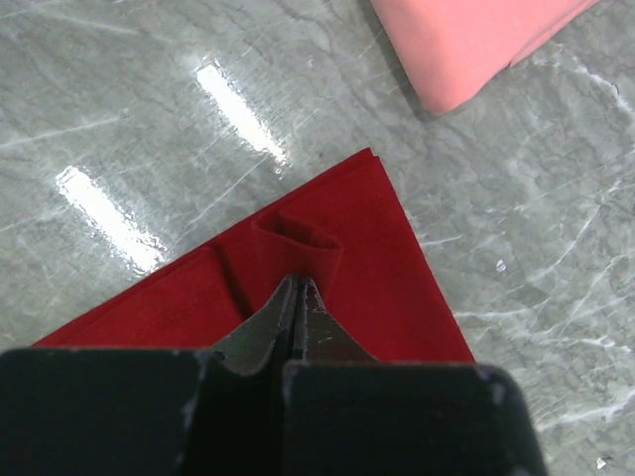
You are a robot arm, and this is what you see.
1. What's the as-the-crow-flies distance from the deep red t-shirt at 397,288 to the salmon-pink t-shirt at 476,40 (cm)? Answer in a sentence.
The distance of the deep red t-shirt at 397,288 from the salmon-pink t-shirt at 476,40 is about 12.8 centimetres.
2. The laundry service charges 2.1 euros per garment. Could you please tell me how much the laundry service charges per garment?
The laundry service charges 2.1 euros per garment.
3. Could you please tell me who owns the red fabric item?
I'm sorry, but the photo doesn't show who owns the red fabric item.
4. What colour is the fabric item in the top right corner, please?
The fabric item in the top right corner is salmon pink.
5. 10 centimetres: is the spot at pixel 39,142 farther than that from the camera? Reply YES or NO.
YES.
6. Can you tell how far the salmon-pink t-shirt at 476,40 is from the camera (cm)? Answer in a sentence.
Looking through the camera, the salmon-pink t-shirt at 476,40 is about 17.6 centimetres away.
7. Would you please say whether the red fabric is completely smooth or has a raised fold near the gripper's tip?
The red fabric has a raised fold near the gripper's tip.
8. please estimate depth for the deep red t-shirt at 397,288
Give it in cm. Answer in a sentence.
The deep red t-shirt at 397,288 lies at roughly 21.6 centimetres from the camera.
